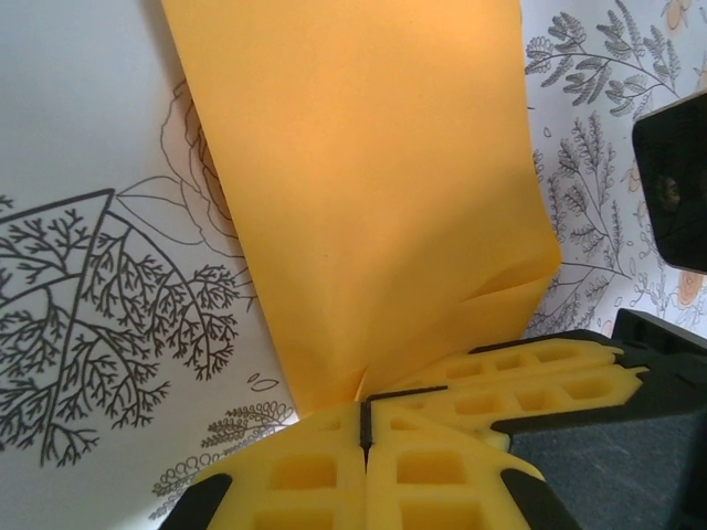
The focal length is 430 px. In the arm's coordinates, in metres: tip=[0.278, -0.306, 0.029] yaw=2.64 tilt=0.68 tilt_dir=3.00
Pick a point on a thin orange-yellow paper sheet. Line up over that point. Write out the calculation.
Thin orange-yellow paper sheet: pixel (365, 199)
Where the gripper would land: (334, 400)
Offset right in the picture ≈ 0.009 m
Offset up in the picture ≈ 0.047 m
Picture right, in the arm's axes = (cos(yaw), sin(yaw)) = (cos(2.64), sin(2.64)) = (-0.877, 0.481)
Picture up, in the arm's axes = (-sin(yaw), cos(yaw)) = (-0.481, -0.877)
Move = offset right * picture right + offset up * picture up = 0.009 * (-0.877, 0.481) + 0.047 * (-0.481, -0.877) = (-0.030, -0.037) m
Target = tip + move = (0.278, -0.306) + (-0.030, -0.037) = (0.248, -0.343) m
Distance to move = sqrt((-0.030)^2 + (-0.037)^2) = 0.048 m
Already lined up (within 0.02 m)? 0.048 >= 0.02, so no
